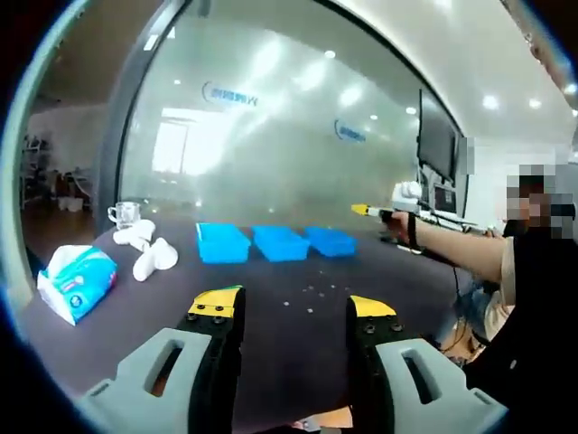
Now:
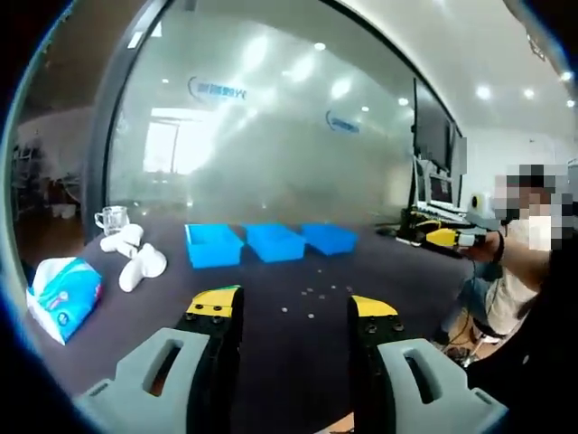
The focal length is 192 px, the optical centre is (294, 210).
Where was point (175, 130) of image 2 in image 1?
[185, 131]
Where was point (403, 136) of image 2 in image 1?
[409, 145]
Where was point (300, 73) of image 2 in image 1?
[310, 81]
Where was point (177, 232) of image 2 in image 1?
[188, 230]
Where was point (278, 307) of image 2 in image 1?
[280, 302]
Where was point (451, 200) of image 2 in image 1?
[455, 210]
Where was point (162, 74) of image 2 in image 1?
[174, 75]
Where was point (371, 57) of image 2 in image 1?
[380, 66]
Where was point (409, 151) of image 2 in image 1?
[414, 161]
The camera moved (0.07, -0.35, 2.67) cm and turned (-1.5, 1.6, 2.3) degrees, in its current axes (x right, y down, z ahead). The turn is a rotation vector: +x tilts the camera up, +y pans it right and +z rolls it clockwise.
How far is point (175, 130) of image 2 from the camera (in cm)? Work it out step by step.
In image 1: (185, 131)
Lens distortion: too large to triangulate
Estimated depth ≈ 55.6 cm
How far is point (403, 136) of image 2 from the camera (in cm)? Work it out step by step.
In image 1: (409, 145)
Lens distortion: too large to triangulate
Estimated depth ≈ 120.0 cm
